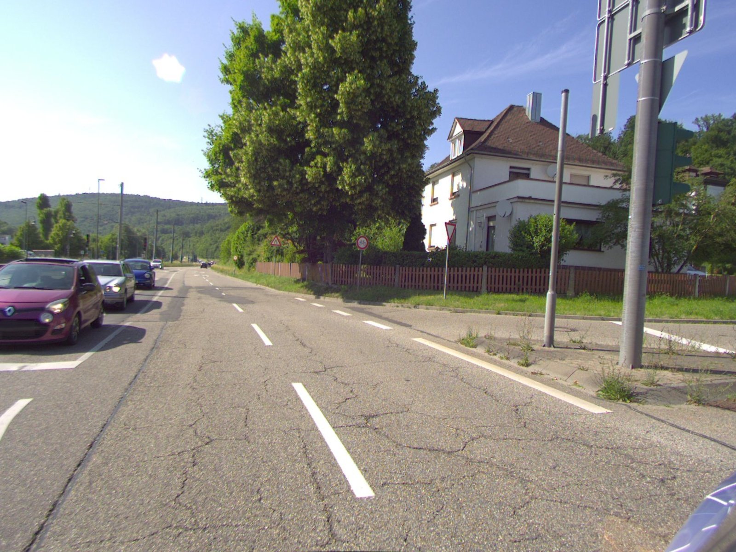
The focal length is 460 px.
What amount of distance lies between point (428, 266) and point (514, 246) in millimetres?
3545

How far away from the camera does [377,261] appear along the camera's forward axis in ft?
69.6

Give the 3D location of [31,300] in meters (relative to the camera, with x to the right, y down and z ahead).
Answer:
(-5.56, 0.39, 7.38)

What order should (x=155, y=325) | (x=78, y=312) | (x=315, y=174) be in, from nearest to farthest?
1. (x=78, y=312)
2. (x=155, y=325)
3. (x=315, y=174)

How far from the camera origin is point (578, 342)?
8.43m

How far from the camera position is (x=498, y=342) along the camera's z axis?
8.20m

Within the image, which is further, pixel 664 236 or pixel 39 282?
pixel 664 236

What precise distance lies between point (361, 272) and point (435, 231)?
1365cm

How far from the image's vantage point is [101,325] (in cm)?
1035

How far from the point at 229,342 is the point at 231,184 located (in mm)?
15203

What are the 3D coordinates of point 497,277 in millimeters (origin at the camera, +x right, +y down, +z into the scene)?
(5091, 37, 18125)

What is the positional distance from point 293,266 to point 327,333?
63.1 feet

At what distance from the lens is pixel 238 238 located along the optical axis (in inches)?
2814

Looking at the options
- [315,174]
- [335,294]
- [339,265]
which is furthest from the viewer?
[339,265]

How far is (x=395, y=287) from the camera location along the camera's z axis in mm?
19232

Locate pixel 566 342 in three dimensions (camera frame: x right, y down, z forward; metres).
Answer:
(3.63, 1.16, 8.49)

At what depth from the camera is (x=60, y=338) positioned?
753cm

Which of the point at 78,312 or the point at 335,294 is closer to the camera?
the point at 78,312

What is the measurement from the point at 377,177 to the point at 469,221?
9114 millimetres

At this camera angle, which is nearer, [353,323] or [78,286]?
[78,286]

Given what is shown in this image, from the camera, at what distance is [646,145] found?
6460 millimetres

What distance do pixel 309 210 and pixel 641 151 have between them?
653 inches

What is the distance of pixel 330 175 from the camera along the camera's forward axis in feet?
66.1
